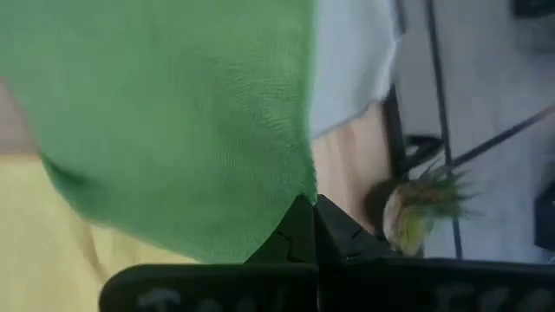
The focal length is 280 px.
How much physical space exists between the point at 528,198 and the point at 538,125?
2.153ft

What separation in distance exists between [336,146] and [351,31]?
0.16 meters

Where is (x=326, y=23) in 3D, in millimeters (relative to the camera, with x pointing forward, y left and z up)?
(374, -64, 179)

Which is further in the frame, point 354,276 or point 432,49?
point 432,49

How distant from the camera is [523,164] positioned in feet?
7.83

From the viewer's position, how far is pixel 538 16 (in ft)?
7.12

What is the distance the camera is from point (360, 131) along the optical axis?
42.4 centimetres

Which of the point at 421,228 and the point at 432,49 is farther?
the point at 432,49

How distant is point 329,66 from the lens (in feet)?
1.26

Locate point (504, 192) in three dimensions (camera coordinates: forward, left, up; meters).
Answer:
(2.283, -1.851, -0.290)

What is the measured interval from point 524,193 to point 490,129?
83.5 centimetres

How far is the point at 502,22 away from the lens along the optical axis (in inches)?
79.68

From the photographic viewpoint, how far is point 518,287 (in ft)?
0.12

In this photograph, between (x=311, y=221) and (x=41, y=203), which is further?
(x=41, y=203)

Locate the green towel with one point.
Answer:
(305,185)

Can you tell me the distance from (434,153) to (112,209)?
1.445 feet

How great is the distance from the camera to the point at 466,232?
6.847 feet

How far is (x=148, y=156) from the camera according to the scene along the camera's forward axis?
0.784ft
